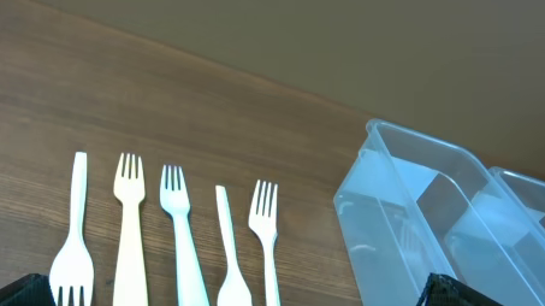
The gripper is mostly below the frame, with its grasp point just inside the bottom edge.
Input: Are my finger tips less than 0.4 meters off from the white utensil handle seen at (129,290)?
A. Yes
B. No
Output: A
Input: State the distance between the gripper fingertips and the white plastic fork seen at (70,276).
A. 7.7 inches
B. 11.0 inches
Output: A
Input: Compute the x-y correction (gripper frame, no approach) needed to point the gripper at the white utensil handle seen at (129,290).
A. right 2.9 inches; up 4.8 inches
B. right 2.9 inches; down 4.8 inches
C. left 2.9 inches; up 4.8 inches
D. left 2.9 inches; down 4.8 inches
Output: D
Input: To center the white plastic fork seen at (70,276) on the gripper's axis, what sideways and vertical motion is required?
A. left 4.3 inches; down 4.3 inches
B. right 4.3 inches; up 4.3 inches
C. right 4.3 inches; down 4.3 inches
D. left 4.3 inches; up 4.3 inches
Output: A
